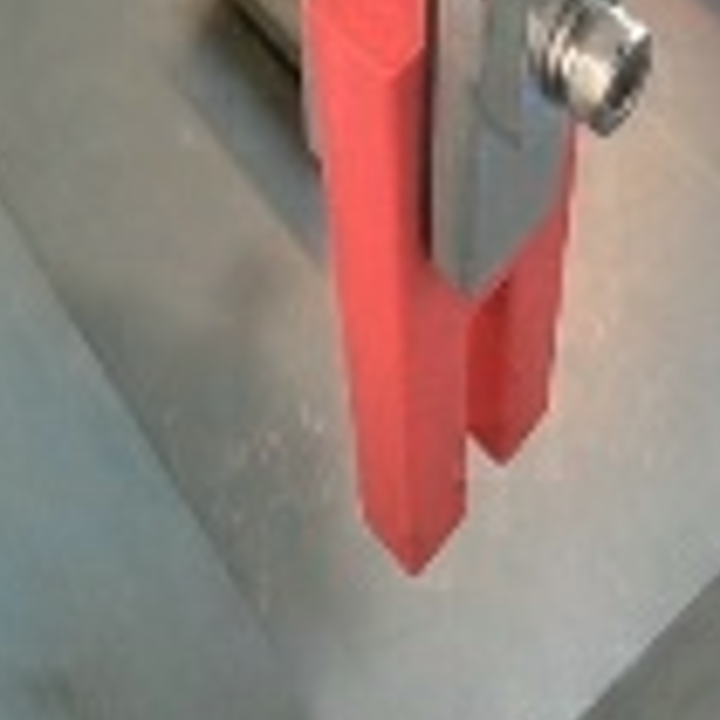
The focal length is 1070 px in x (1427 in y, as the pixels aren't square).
Depth comparison of the spot at pixel (613, 456) and the spot at pixel (17, 17): the farther is the spot at pixel (17, 17).
As far as I can tell, the spot at pixel (222, 120) is 480 millimetres from the camera.
In camera coordinates, the spot at pixel (277, 250) has a depth of 439 millimetres.
The camera is separated from the spot at pixel (469, 682) by 343 millimetres.
The picture puts the spot at pixel (140, 675) at a depth of 291 millimetres.
